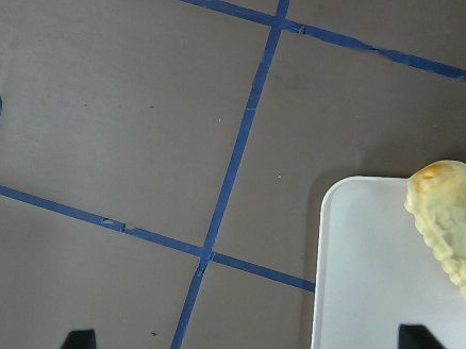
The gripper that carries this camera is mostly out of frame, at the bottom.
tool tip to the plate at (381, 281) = 0.37m
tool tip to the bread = 0.34m
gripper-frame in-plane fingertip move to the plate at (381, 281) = 0.16m to the right, then 0.10m down
